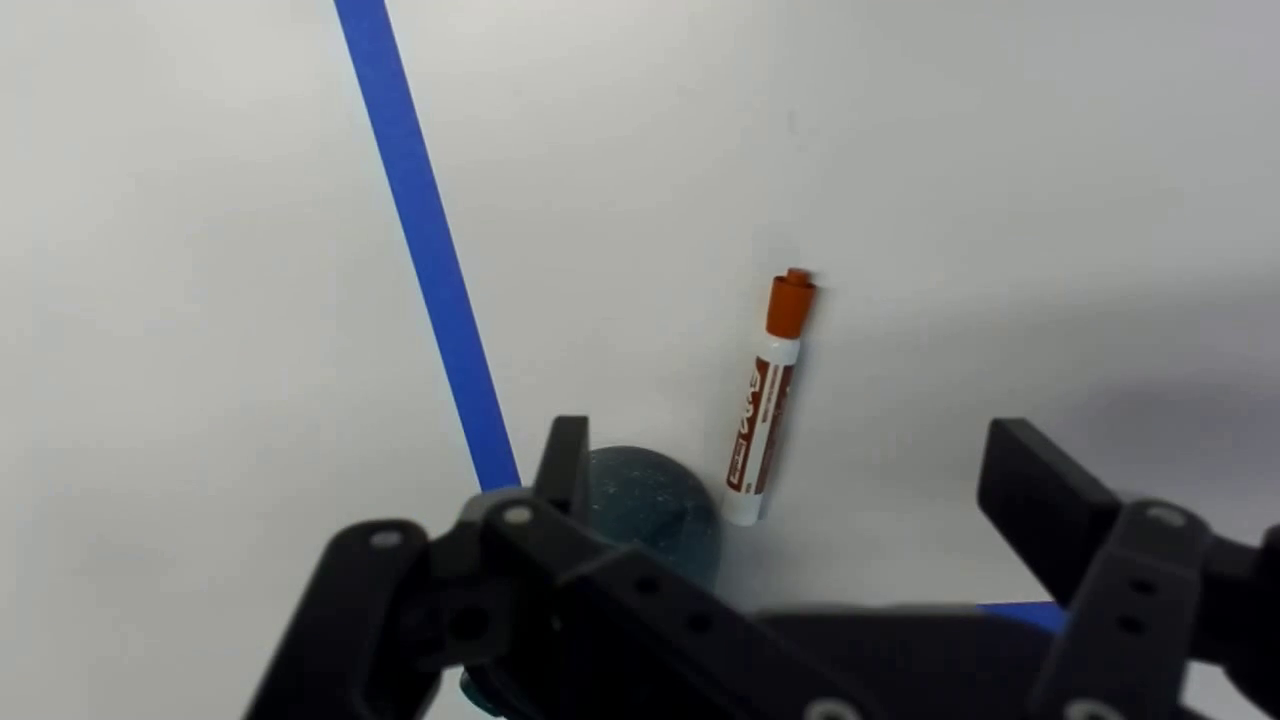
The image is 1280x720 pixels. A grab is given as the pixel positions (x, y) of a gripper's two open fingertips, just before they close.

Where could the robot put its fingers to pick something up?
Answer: [[723, 388], [809, 408]]

